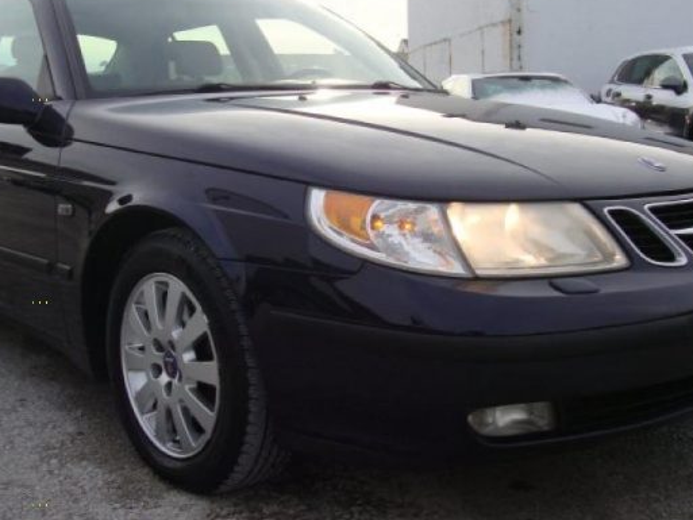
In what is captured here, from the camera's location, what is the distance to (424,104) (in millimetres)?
2883

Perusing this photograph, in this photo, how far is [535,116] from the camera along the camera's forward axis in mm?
2811

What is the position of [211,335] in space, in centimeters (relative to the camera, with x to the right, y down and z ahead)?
(-33, 18, 220)

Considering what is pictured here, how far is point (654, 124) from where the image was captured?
34.5ft

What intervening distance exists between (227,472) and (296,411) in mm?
321

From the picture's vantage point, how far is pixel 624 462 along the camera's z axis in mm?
2594

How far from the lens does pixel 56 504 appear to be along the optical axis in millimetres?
2360

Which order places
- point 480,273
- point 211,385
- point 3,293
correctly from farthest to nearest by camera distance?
point 3,293
point 211,385
point 480,273

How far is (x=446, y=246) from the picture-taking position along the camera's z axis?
1.95 meters

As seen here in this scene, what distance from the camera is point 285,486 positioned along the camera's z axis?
8.02 ft

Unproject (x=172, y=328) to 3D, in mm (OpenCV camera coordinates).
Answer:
(-458, 181, 2360)

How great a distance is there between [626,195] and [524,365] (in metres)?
0.52

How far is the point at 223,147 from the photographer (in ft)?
7.38

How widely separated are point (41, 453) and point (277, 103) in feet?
4.18

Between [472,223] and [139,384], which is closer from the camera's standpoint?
[472,223]

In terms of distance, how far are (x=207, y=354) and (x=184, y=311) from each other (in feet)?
0.44

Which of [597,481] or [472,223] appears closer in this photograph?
[472,223]

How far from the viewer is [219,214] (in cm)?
216

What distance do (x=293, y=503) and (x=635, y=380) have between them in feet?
3.04

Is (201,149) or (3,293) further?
(3,293)

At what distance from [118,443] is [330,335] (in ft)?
3.67

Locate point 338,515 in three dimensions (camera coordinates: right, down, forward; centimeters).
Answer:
(-2, 64, 229)

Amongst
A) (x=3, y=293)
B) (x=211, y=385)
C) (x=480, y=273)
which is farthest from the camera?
(x=3, y=293)
